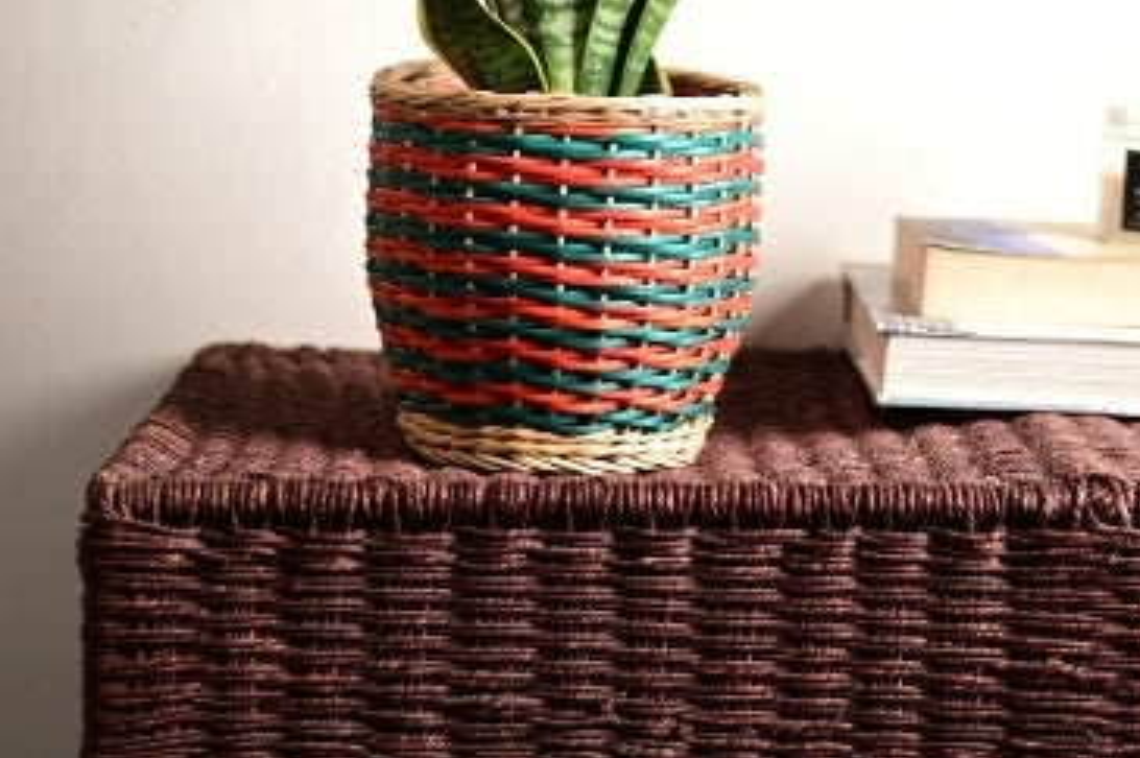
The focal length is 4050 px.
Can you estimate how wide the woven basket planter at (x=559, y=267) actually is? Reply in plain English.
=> Something like 0.15m.
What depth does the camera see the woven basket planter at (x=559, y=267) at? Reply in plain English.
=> About 1.51m.
